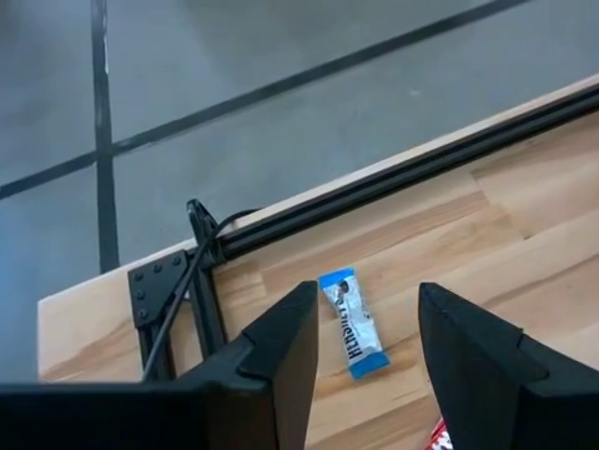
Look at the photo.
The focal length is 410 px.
Could you estimate how far the surface at (230, 96) is from the camera? Give it in centimeters. Answer in JSON.
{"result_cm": 175.5}
Is the surface at (257, 296) more in the foreground than the surface at (539, 56)? Answer in JSON.
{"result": true}
Give me the range from the camera to the surface at (296, 413). Give it in centimeters. Answer in JSON.
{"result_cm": 7.4}
